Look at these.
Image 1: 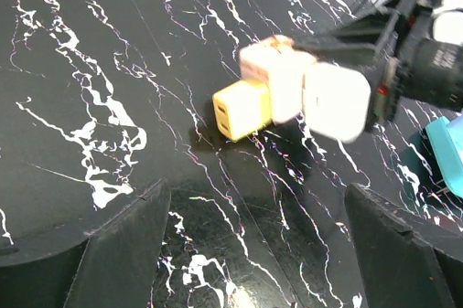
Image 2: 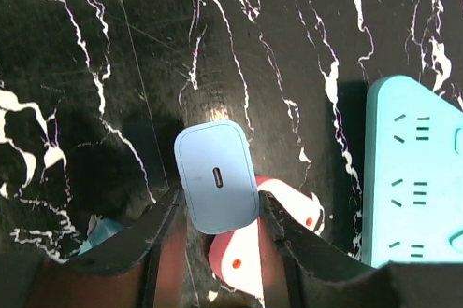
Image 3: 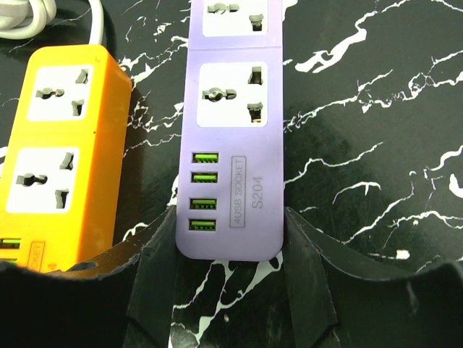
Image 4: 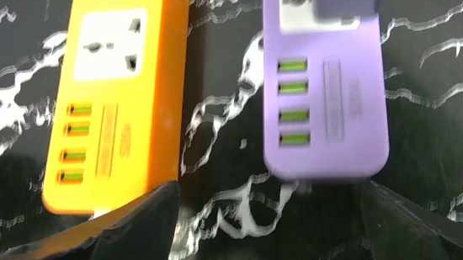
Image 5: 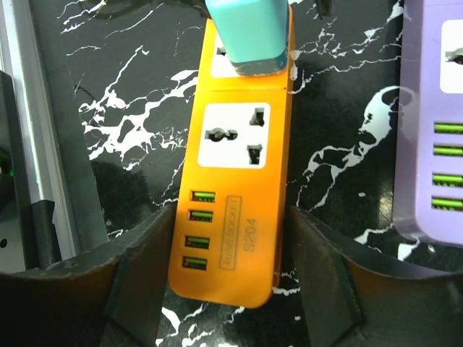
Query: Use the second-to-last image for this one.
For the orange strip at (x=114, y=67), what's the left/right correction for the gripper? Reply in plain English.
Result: With respect to the gripper tips, the lateral displacement of the orange strip at (x=114, y=67) is 7 cm to the left.
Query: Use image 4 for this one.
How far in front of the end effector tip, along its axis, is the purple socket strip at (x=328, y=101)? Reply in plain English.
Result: The axial distance from the jaws to the purple socket strip at (x=328, y=101) is 2 cm.
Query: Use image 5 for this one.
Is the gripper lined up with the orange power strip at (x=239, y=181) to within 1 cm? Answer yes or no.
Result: no
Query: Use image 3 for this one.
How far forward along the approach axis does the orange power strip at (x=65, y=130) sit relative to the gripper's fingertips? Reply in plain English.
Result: The forward offset of the orange power strip at (x=65, y=130) from the gripper's fingertips along the tool axis is 3 cm.
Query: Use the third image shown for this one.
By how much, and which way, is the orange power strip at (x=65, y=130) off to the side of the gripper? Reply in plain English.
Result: The arm's lateral step to align the jaws with the orange power strip at (x=65, y=130) is 9 cm to the left.
